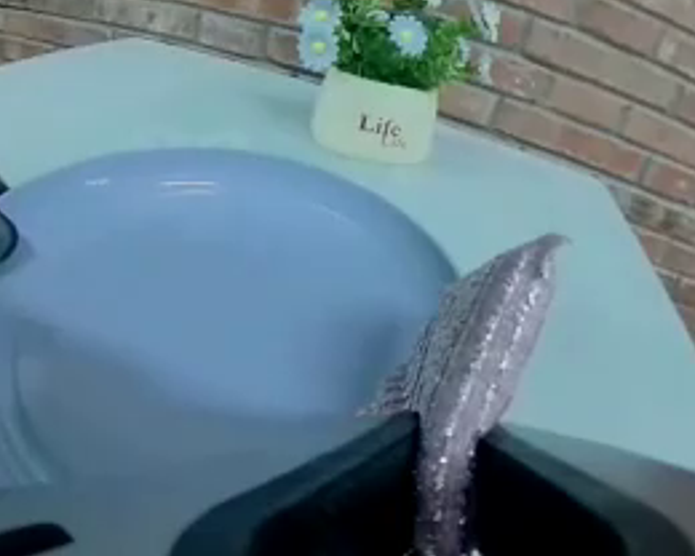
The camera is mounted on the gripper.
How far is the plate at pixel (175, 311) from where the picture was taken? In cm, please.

I'd estimate 19.8 centimeters.

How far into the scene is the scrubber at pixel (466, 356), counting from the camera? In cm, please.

Estimated at 10.0 centimeters.

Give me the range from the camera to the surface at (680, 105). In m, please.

Close to 0.408 meters.

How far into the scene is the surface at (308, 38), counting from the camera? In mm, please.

Roughly 290 millimeters.

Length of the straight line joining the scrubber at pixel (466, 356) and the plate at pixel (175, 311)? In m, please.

Somewhere around 0.149 meters.

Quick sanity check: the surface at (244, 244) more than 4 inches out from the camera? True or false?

true

